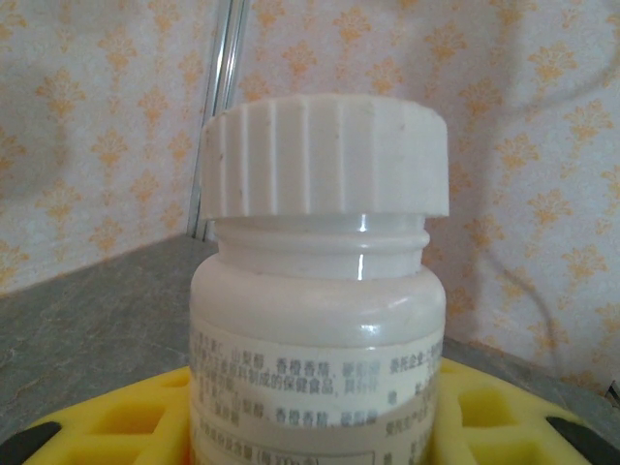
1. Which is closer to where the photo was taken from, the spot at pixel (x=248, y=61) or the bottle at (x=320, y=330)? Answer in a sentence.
Measured from the camera, the closer of the spot at pixel (x=248, y=61) and the bottle at (x=320, y=330) is the bottle at (x=320, y=330).
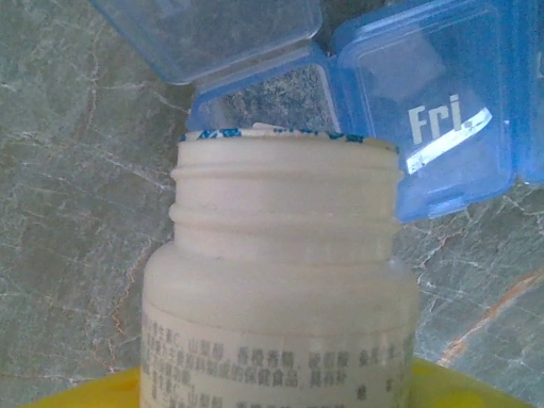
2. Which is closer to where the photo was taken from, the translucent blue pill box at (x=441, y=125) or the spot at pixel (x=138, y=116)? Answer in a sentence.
Measured from the camera, the closer of the translucent blue pill box at (x=441, y=125) and the spot at pixel (x=138, y=116) is the translucent blue pill box at (x=441, y=125).
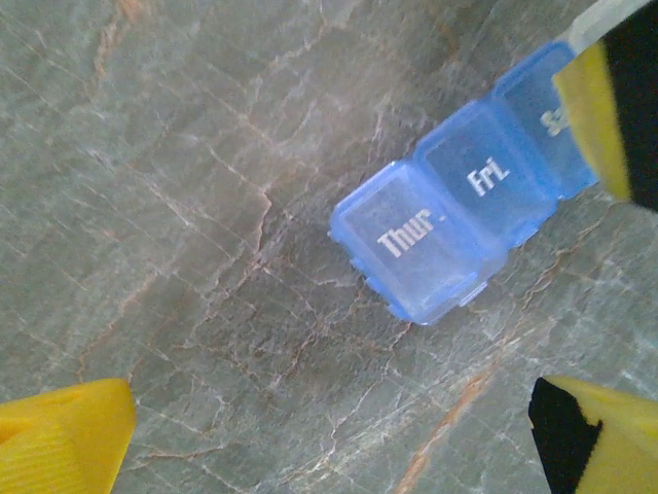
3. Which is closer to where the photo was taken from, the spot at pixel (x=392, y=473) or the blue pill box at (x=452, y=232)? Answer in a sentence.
Measured from the camera, the closer of the spot at pixel (x=392, y=473) and the blue pill box at (x=452, y=232) is the blue pill box at (x=452, y=232).
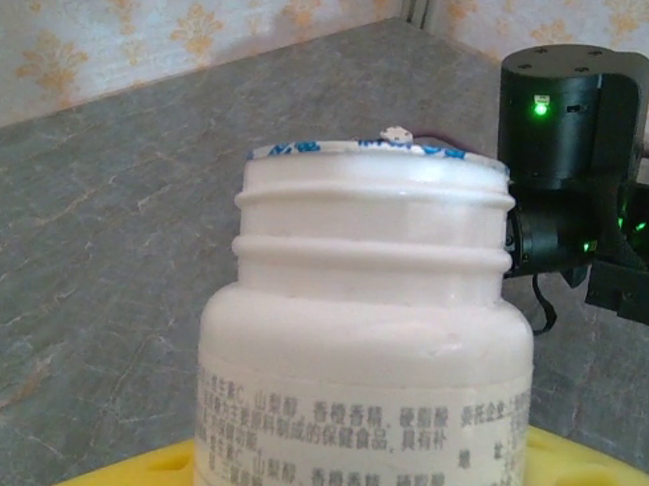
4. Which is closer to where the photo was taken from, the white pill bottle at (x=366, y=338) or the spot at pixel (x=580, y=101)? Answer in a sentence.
Measured from the camera, the closer of the white pill bottle at (x=366, y=338) and the spot at pixel (x=580, y=101) is the white pill bottle at (x=366, y=338).
